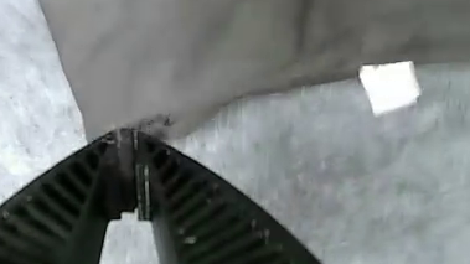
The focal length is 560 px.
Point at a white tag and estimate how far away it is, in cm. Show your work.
Position in the image: (390, 84)
Endpoints: (366, 92), (416, 77)
Apparent size = sqrt((416 - 366)^2 + (92 - 77)^2) = 52 px
Real size ≈ 1.9 cm
Depth = focal length * real size / apparent size = 560 * 1.9 / 52 = 20.5 cm
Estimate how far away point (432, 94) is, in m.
0.209
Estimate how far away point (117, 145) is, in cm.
12.6
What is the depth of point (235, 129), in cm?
20.9
